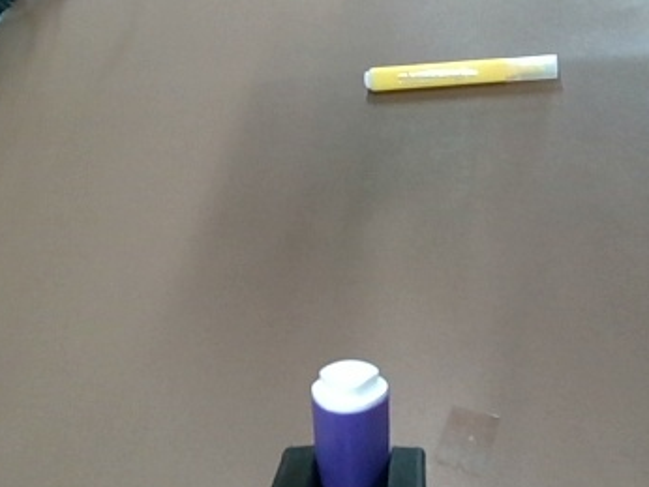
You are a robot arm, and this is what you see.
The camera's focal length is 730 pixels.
From where this photo was taken, how far away is the surface at (x=122, y=81) in meters? 0.601
From where this photo was taken, how far away is the surface at (x=505, y=248) in meters? 0.403
From where this photo was taken, how far away is the surface at (x=205, y=369) in meters? 0.401
From where this photo was taken, how far away is the surface at (x=40, y=351) in meters? 0.437
From where this photo was taken, how far away is the surface at (x=117, y=23) in meters? 0.663
From where this photo was taken, how far away is the surface at (x=119, y=280) in meters? 0.459
How far is the surface at (x=12, y=17) from where the picture was taken in meters? 0.713
need distance the surface at (x=119, y=280) to the surface at (x=122, y=81)
Answer in meters. 0.213
